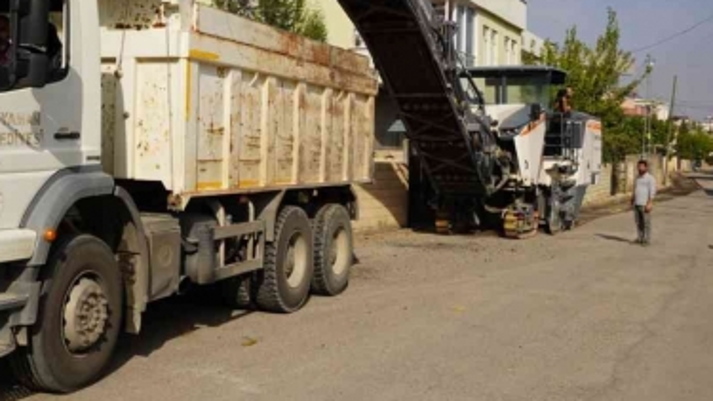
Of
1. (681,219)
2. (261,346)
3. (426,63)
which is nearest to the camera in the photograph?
(261,346)

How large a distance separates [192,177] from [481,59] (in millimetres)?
25047

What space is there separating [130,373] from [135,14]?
3039 millimetres

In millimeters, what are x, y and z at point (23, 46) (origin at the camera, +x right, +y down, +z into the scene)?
(-2000, -924, 5188)

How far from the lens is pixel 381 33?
44.3 feet

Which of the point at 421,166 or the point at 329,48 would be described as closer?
the point at 329,48

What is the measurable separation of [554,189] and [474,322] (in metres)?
10.1

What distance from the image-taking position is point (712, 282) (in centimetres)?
1282

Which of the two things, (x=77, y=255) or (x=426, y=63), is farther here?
(x=426, y=63)

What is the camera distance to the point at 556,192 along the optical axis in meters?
18.8

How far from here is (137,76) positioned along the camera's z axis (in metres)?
7.11

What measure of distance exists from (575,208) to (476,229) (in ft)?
10.0

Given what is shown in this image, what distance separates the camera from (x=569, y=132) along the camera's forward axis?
19093 millimetres

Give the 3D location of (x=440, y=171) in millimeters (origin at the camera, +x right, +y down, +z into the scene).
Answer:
(1552, -546, 16678)

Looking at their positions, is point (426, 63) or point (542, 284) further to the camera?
point (426, 63)

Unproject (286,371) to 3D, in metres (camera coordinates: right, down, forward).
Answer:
(-0.54, 1.30, 6.86)

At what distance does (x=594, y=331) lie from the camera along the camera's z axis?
8.85 meters

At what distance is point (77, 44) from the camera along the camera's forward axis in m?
6.06

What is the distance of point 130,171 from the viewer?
23.4 feet

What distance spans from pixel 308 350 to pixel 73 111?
2887 millimetres

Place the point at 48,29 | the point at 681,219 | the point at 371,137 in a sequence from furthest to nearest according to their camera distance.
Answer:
the point at 681,219 > the point at 371,137 > the point at 48,29

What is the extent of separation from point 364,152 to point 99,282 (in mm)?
5649

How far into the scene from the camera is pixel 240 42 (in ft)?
26.0
